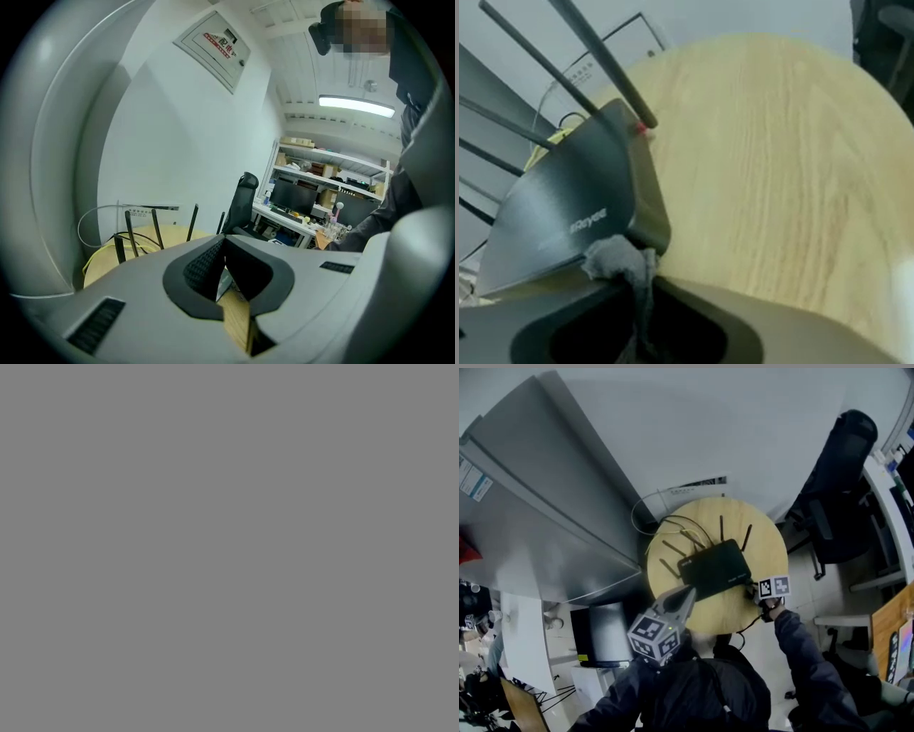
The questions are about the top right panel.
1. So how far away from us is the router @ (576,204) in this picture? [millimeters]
Approx. 129mm
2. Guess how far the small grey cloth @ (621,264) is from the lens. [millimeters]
Approx. 97mm
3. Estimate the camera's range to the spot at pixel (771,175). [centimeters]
Approx. 12.7cm
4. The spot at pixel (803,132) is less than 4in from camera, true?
No
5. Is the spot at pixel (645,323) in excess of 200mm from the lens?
No
